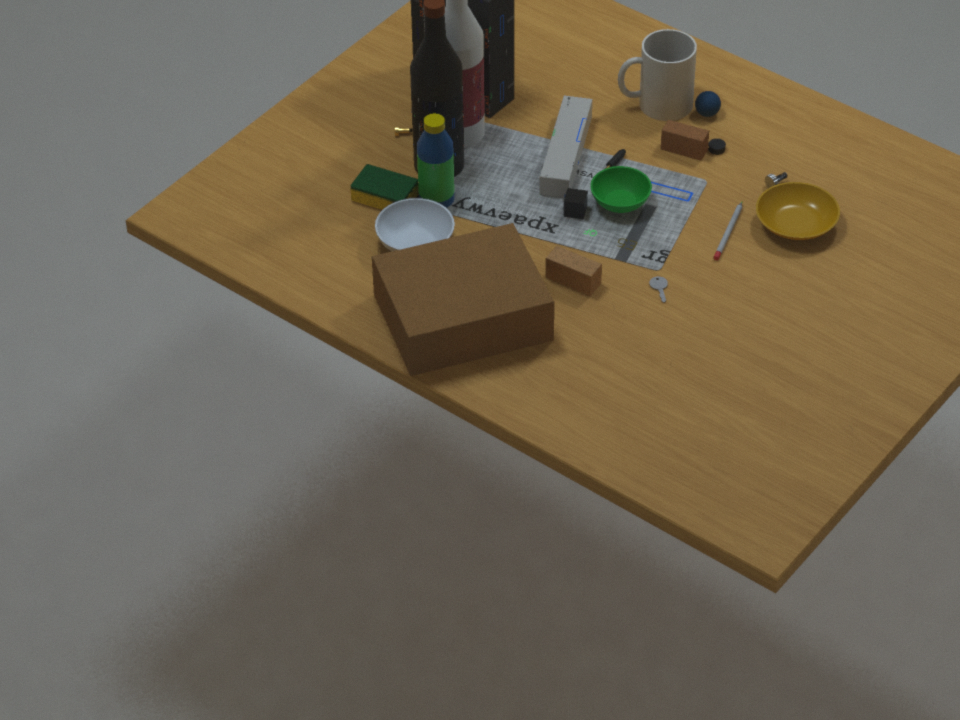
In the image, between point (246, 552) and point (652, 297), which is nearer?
point (652, 297)

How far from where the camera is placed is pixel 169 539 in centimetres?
440.1

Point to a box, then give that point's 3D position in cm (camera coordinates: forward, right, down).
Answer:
(684, 140), at (370.4, 30.6, -32.9)

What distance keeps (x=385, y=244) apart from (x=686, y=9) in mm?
2107

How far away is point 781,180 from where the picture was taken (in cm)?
366.9

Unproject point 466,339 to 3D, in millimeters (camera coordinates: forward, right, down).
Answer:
(3390, -19, -28)

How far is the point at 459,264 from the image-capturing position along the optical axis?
11.322ft

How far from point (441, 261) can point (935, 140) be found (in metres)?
1.993

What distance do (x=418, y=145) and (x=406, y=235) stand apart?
0.434 feet

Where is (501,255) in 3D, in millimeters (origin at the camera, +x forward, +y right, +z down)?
(3463, 30, -146)

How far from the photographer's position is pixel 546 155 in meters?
3.673

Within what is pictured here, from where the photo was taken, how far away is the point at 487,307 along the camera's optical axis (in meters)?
3.389

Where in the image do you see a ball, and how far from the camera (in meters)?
(707,103), 3.761 meters

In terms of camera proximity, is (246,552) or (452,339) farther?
(246,552)

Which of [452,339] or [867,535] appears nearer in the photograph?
[452,339]

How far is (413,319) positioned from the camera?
3374 millimetres

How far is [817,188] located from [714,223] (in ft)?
0.531

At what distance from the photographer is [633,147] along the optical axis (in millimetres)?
3741

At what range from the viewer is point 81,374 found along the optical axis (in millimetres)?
4695
